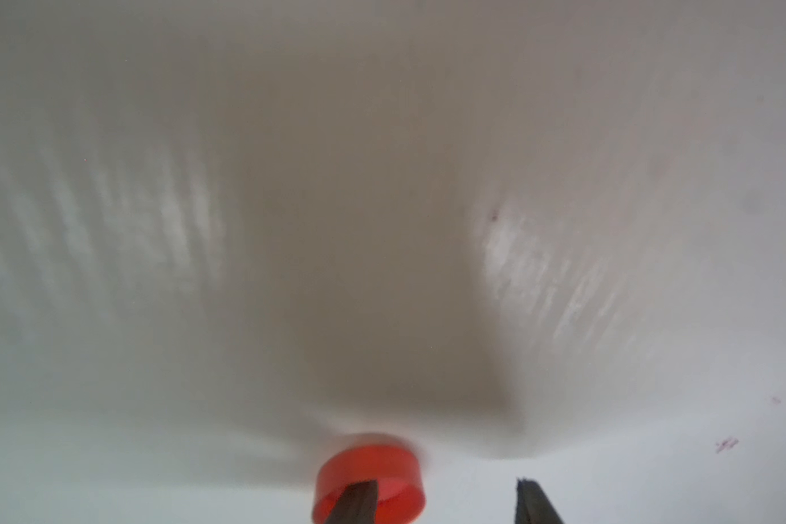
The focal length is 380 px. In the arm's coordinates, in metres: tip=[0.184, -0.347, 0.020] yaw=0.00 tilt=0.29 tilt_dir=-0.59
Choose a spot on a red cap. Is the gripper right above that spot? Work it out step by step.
Red cap: at (374, 462)
Spot straight below the gripper: (437, 475)
Gap right in the image ≈ -0.014 m
Gap up in the image ≈ 0.017 m
Image right, in the arm's axes = (cos(yaw), sin(yaw)) = (cos(0.00), sin(0.00)) = (1.000, 0.000)
Image up, in the arm's axes = (-sin(yaw), cos(yaw)) = (0.000, 1.000)
Move = gap right * image right + gap up * image up = -0.014 * (1.000, 0.000) + 0.017 * (0.000, 1.000) = (-0.014, 0.017) m
Goal = tip + move = (0.184, -0.347) + (-0.014, 0.017) = (0.170, -0.330) m
Distance to move = sqrt((-0.014)^2 + 0.017^2) = 0.022 m
Lined up (within 0.02 m)? 0.022 >= 0.02, so no
